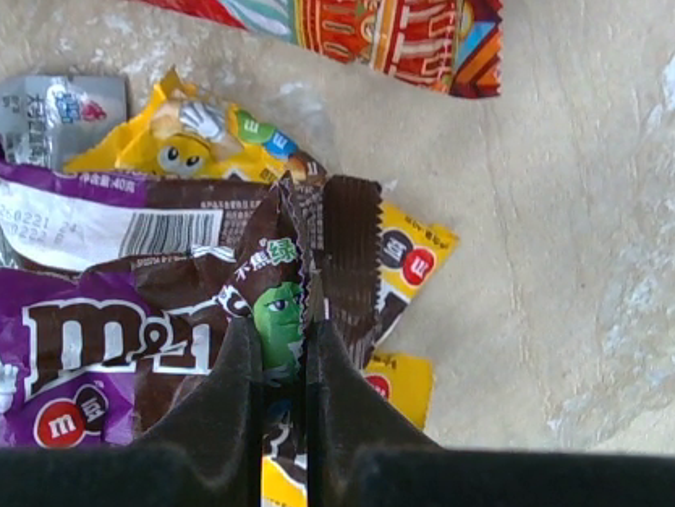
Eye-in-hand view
the purple-brown candy packet at <75, 340> distance from viewpoint (cm): 13.3
the yellow packet at <188, 148> depth from viewpoint (cm): 18.9
the point at <567, 93> camera depth (cm): 20.9
the point at <122, 5> camera depth (cm): 20.6
the point at <658, 444> distance to camera (cm): 24.1
